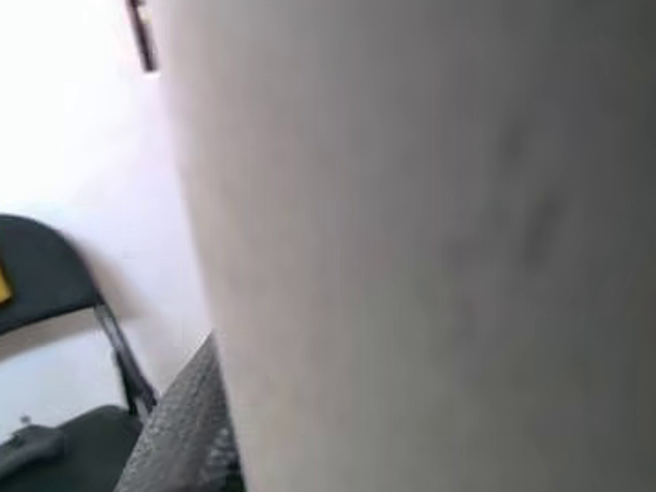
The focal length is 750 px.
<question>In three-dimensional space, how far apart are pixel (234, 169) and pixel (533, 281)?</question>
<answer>Estimated: 2.3 centimeters.</answer>
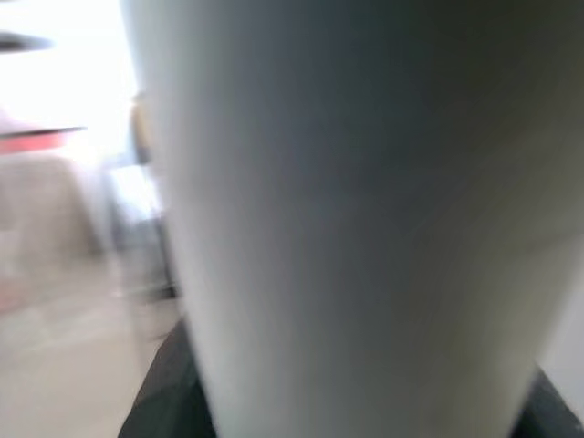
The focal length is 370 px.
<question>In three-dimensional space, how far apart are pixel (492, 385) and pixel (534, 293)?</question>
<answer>Estimated: 2.1 centimeters.</answer>
